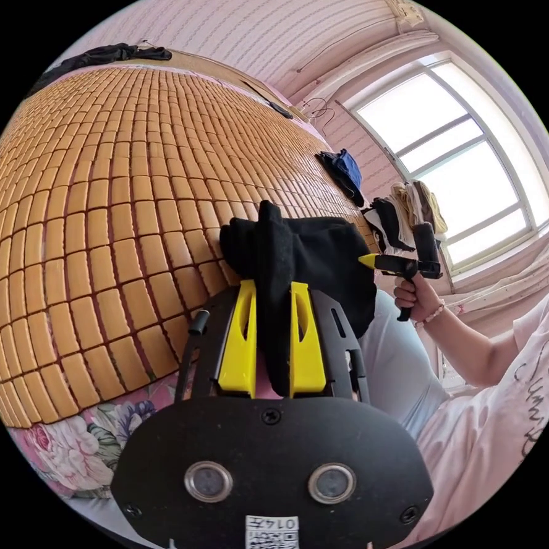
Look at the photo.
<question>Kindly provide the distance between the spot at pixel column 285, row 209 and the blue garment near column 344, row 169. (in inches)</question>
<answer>I'd say 21.1 inches.</answer>
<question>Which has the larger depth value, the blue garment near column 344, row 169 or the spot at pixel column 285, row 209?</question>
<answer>The blue garment near column 344, row 169 sits farther back.</answer>
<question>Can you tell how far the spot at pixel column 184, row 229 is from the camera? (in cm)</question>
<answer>16.5 centimetres or so.</answer>
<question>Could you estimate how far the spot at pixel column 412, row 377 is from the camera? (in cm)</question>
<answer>It's about 24.0 centimetres away.</answer>
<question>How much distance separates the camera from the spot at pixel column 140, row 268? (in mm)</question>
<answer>It's roughly 124 millimetres from the lens.</answer>
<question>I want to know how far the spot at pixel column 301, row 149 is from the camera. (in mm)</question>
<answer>Depth: 569 millimetres.</answer>
